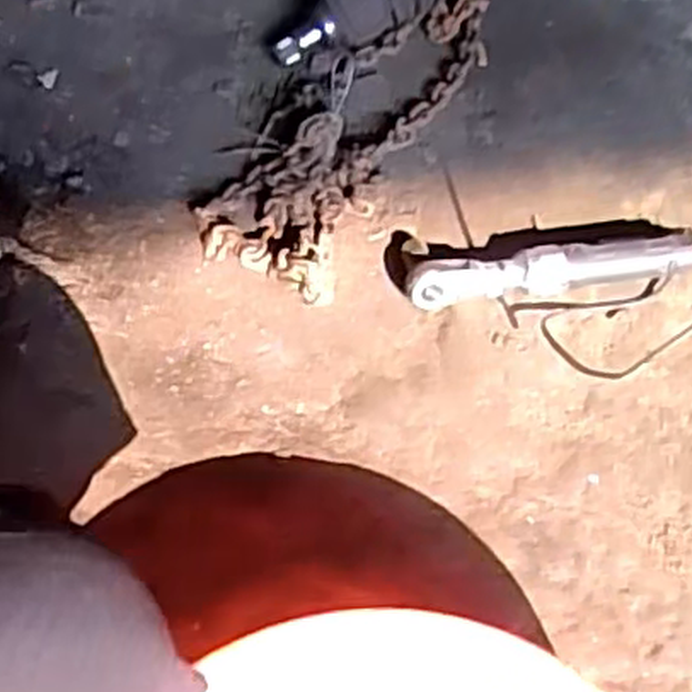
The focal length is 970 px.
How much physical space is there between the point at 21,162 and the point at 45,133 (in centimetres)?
3.8

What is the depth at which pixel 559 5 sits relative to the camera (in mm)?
1033

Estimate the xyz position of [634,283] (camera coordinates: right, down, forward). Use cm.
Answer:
(24.7, -5.3, 82.0)

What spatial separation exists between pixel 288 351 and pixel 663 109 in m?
0.47

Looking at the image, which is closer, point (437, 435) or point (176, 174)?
point (437, 435)

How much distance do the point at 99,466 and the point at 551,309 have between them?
0.39 meters

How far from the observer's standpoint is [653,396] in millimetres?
777

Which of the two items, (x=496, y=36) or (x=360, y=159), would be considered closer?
(x=360, y=159)

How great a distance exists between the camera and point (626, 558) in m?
0.70

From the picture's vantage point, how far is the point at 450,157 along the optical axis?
36.41 inches

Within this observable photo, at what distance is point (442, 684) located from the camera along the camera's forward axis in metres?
0.57

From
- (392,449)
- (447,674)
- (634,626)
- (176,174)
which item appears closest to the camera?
(447,674)

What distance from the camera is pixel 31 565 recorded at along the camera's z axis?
402 millimetres

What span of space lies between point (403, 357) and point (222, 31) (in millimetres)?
451

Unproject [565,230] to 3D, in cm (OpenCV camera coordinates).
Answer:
(19.5, -10.3, 86.1)

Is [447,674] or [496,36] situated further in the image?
[496,36]

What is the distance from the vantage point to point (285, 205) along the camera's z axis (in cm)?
87.9

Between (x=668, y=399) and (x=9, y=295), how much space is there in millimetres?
551

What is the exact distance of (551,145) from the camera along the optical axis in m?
0.94

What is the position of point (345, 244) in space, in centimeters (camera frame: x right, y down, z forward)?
(-0.1, -8.9, 85.9)

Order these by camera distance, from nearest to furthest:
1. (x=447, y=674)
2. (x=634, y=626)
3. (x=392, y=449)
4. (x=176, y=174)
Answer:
(x=447, y=674)
(x=634, y=626)
(x=392, y=449)
(x=176, y=174)

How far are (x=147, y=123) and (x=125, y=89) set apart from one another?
5.8 cm

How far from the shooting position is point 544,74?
0.99 meters
